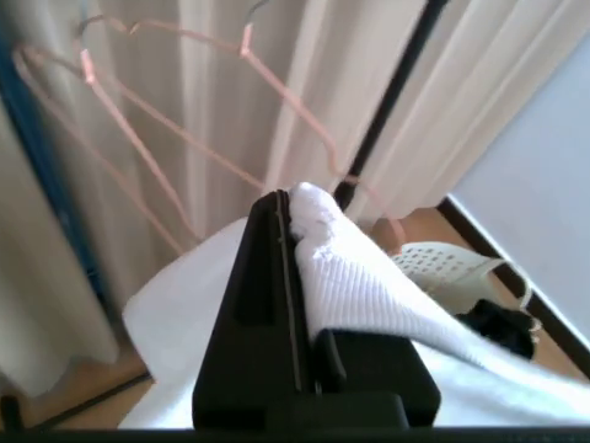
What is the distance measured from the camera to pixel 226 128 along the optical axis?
76.3 centimetres

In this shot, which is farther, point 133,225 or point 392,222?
point 392,222

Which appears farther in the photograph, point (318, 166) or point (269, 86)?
point (318, 166)

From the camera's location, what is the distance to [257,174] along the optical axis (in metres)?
0.87

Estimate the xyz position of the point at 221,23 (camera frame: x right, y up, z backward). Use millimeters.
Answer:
(-111, 297, -592)

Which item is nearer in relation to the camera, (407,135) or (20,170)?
(20,170)

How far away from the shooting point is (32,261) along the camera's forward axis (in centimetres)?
70.7

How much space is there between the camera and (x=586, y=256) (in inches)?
54.23

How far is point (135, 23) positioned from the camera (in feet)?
1.57

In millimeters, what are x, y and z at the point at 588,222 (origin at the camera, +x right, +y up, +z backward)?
(921, -2, -1337)

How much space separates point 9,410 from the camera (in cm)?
101.7

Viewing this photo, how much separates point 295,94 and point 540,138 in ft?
3.41

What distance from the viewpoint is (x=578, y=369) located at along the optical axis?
4.970 ft

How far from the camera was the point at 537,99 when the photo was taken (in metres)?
1.33

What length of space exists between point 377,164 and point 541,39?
0.52 meters

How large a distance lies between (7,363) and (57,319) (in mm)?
135

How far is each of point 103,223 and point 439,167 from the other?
118.5 centimetres

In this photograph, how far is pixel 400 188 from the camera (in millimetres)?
1458

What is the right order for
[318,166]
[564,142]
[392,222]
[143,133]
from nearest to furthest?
1. [143,133]
2. [318,166]
3. [564,142]
4. [392,222]

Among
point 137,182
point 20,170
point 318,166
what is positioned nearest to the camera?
point 20,170

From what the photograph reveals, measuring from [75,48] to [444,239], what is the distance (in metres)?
1.57

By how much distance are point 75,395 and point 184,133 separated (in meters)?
0.91

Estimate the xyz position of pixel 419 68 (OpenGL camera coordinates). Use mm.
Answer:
(265, 330, -884)
